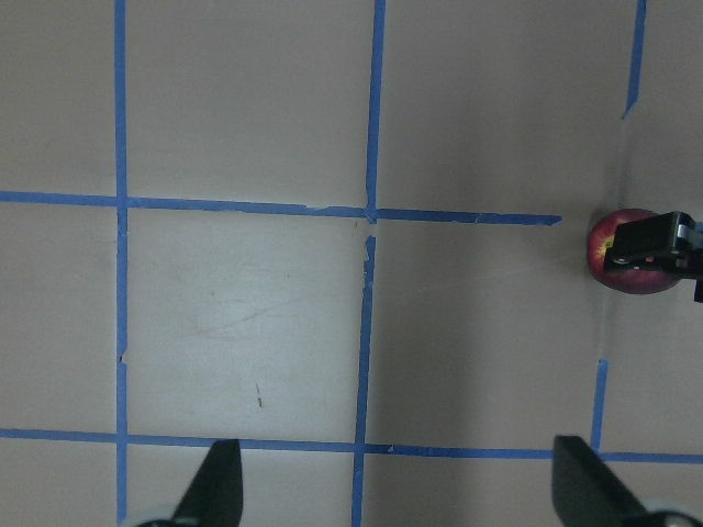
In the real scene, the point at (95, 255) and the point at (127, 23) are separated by 0.219 metres, point to point.
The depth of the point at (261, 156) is 0.485 metres.
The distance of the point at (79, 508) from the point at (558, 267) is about 0.545 metres.
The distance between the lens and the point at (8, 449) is 0.515 metres.
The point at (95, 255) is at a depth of 0.494 metres.
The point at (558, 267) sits 0.500 metres from the camera.
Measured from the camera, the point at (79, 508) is 0.524 metres away.
